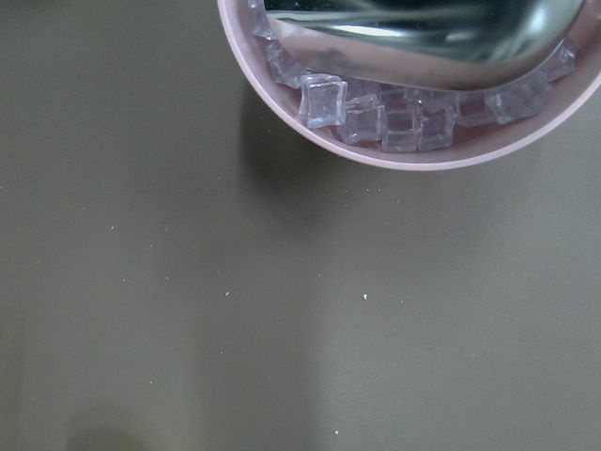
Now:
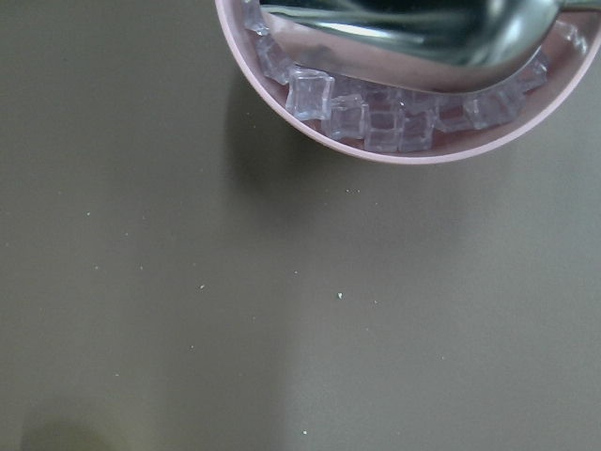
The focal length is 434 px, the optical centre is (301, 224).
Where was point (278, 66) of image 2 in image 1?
[289, 71]
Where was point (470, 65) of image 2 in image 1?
[491, 61]
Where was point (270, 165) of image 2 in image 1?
[288, 169]
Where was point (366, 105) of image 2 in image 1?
[382, 106]
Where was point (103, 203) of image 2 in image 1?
[126, 216]
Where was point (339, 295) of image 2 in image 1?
[364, 296]
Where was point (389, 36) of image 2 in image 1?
[402, 35]
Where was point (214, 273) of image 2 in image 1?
[238, 280]
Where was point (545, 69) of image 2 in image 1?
[572, 55]
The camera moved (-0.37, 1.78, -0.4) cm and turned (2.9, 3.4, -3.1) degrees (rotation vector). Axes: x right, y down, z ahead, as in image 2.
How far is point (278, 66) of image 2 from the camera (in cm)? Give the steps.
In image 1: (289, 71)
Lens distortion: small
Without the rotation = (289, 71) rotated by (-2.9, -3.4, 3.1) degrees = (271, 94)
Disparity in y = 94 - 66 = 28 px
Pixels from centre = 94 - 224 = -130 px
Depth = (focal length * move down - pixels from centre * move ahead) / disparity = (434 * 1.78 - (-130) * (-0.4)) / 28 = (772.52 - 52) / 28 = 720.52 / 28 = 25.7 cm
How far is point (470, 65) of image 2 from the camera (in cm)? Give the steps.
In image 1: (491, 61)
Lens distortion: small
Without the rotation = (491, 61) rotated by (-2.9, -3.4, 3.1) degrees = (466, 98)
Disparity in y = 98 - 65 = 33 px
Pixels from centre = 98 - 224 = -126 px
Depth = (focal length * move down - pixels from centre * move ahead) / disparity = (434 * 1.78 - (-126) * (-0.4)) / 33 = (772.52 - 50.4) / 33 = 722.12 / 33 = 21.9 cm
